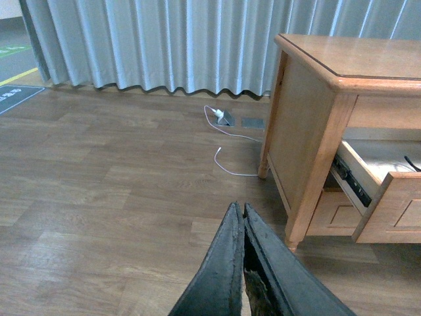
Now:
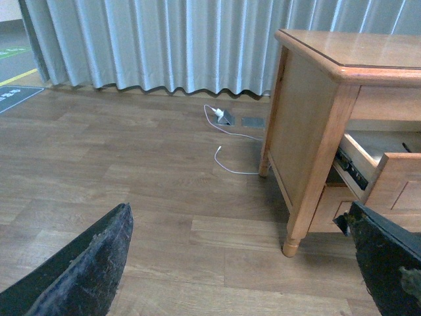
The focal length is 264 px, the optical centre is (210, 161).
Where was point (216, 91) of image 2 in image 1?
[216, 92]
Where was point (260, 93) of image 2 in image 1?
[260, 94]
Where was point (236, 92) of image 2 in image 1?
[236, 92]
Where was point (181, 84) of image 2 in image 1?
[181, 84]
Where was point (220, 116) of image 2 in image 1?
[220, 117]
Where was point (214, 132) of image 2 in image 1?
[214, 133]
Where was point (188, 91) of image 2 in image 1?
[188, 91]
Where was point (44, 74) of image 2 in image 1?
[45, 74]
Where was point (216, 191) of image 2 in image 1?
[215, 193]
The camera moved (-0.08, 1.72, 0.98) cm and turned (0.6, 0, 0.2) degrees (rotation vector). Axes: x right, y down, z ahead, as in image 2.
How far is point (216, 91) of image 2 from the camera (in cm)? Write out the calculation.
Same point in image 1: (216, 92)
Lens distortion: small
With the camera's turn undone = (216, 92) rotated by (-0.6, 0, -0.2) degrees = (216, 95)
Shift in y = 95 - 91 = 4 px, too small to triangulate
Depth by eye ≈ 168.0 cm
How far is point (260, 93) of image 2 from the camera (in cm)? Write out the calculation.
Same point in image 1: (260, 94)
Lens distortion: small
With the camera's turn undone = (260, 94) rotated by (-0.6, 0, -0.2) degrees = (260, 97)
Shift in y = 97 - 93 = 4 px, too small to triangulate
Depth by eye ≈ 167.3 cm
